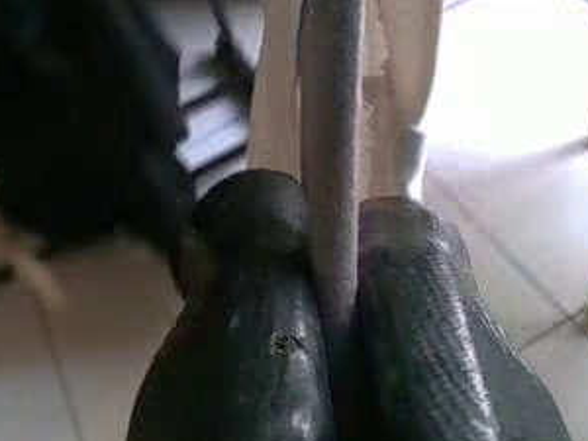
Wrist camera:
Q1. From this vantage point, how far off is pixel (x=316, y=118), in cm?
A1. 6.6

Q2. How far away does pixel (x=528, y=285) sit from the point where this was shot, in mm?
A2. 960

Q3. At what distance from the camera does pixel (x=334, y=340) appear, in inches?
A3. 2.8

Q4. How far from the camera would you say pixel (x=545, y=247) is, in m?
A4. 0.985

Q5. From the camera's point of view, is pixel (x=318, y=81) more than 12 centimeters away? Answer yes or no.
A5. No.

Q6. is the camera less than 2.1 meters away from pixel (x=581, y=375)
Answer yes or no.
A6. Yes.

